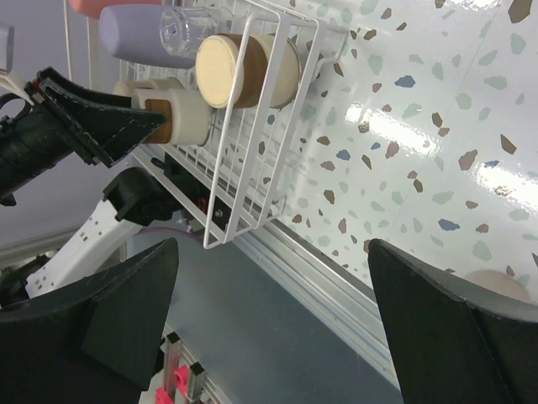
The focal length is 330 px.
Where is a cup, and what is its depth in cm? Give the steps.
Position in the image: (183, 107)
Edges: (171, 88), (171, 143)
Span in the image = 143 − 88 = 55 px
Actual span ≈ 6.7 cm
Distance = focal length × actual span / span in the image = 330 × 6.7 / 55 = 40.2 cm
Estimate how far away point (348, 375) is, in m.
0.47
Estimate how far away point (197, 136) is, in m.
0.43
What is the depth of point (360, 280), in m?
0.42
